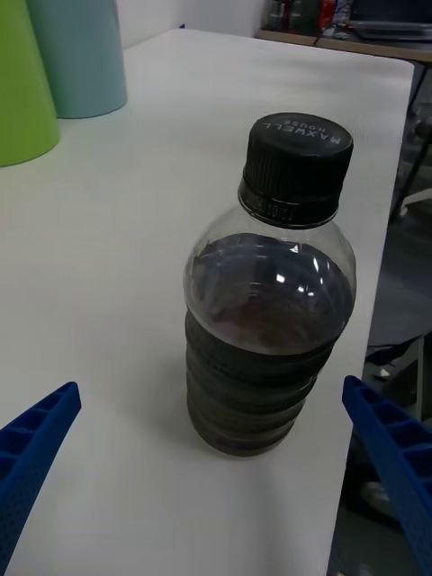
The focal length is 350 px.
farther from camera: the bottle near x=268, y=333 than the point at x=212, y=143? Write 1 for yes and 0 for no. 0
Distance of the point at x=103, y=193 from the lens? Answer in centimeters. 40.6cm
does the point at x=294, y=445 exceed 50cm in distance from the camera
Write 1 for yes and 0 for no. 0
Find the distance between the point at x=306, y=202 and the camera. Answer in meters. 0.102m
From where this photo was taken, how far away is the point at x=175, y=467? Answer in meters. 0.211m
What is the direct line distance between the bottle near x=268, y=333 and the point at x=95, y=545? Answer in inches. 6.2in
